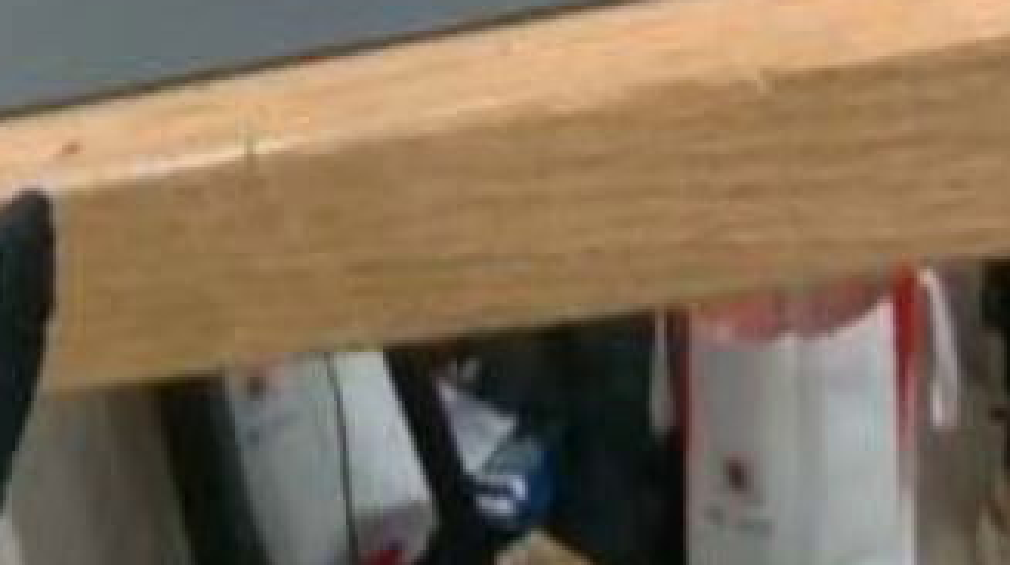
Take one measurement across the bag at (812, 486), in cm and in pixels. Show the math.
True span ≈ 19.8 cm
Endpoints: (688, 495), (916, 480)
Span in pixels = √((916 - 688)² + (495 - 480)²) = 228 px
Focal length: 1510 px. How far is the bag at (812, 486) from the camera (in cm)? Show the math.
Distance = focal length × true span / span in pixels = 1510 × 19.8 / 228 = 131.1 cm
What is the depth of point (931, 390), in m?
1.556
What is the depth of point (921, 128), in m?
0.179
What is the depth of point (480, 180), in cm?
18.6
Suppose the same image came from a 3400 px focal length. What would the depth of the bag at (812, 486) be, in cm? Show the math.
Distance = focal length × true span / span in pixels = 3400 × 19.8 / 228 = 295.3 cm
